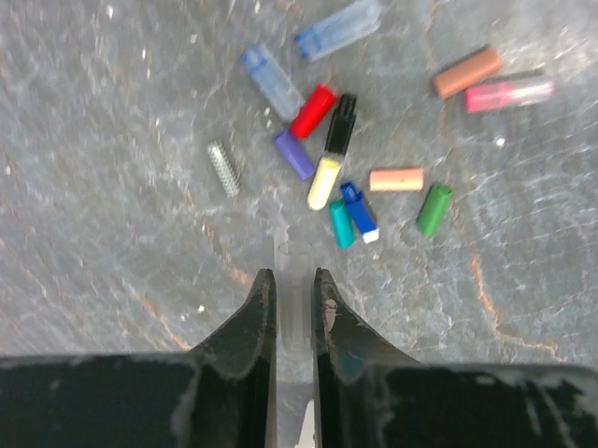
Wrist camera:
<question>How far is the spot at pixel (591, 123) from where the picture was taken in cm? Round it.</question>
<answer>21 centimeters</answer>
<question>Estimate the camera's range to the spot at pixel (466, 17). I need it in cm. Round it.</question>
<answer>19 centimeters</answer>
<question>Measure how far the spot at pixel (148, 237) and the spot at pixel (408, 197) are from each other. I need it in cm. Round it.</question>
<answer>19 centimeters</answer>
<question>what is distance of the spot at pixel (76, 284) to the camera
I need it in cm. Round it.</question>
<answer>35 centimeters</answer>
